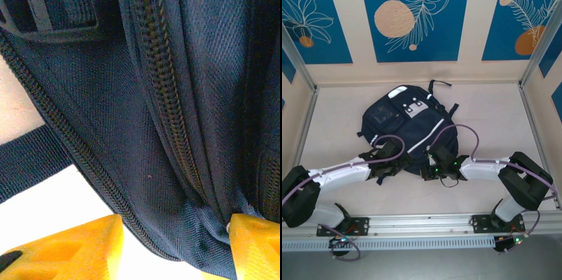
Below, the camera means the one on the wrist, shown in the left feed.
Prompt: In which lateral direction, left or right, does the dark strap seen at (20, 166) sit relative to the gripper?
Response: left

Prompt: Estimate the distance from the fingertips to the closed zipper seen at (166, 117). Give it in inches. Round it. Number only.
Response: 2

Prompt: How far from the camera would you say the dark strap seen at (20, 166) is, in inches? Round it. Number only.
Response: 4

